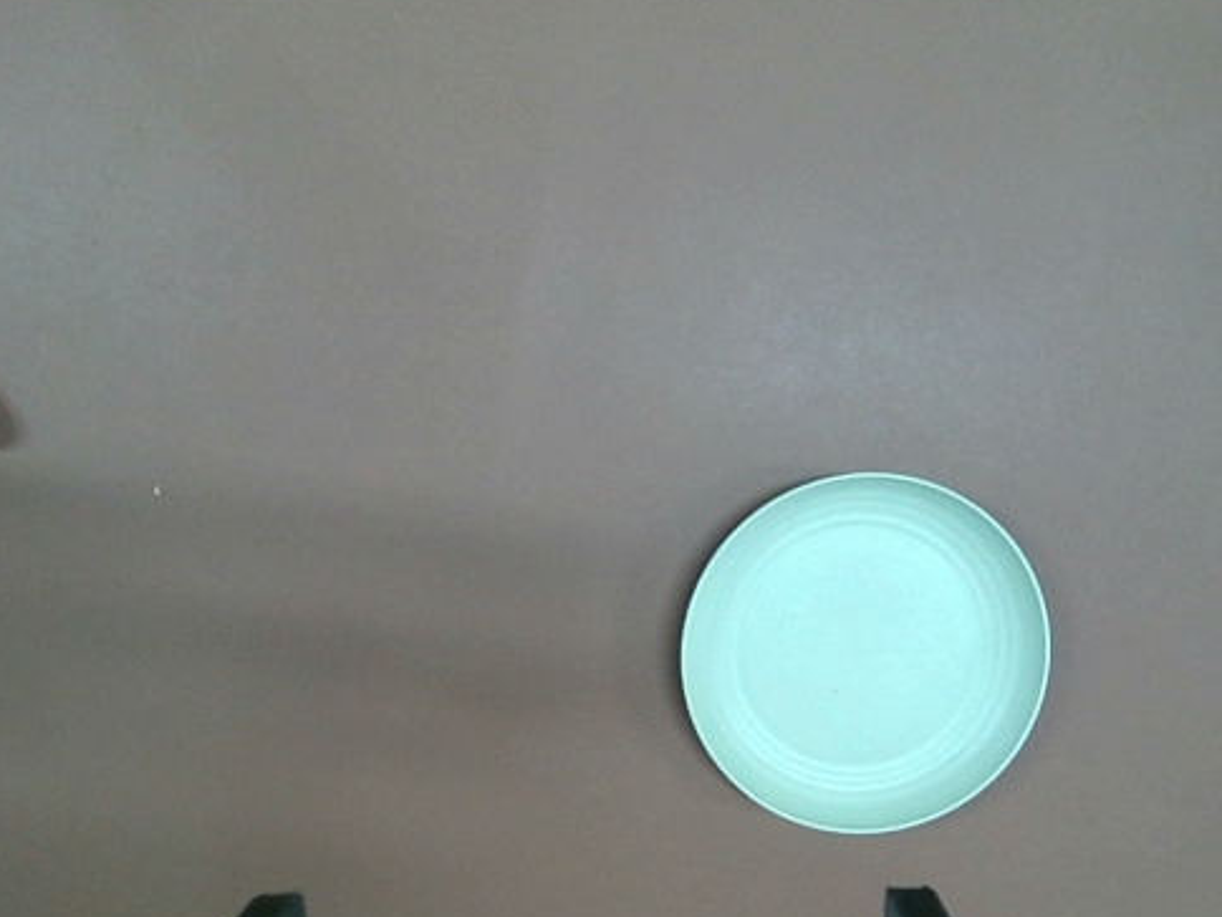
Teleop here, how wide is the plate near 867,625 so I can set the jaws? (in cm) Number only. 22.4
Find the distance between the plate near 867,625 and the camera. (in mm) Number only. 607
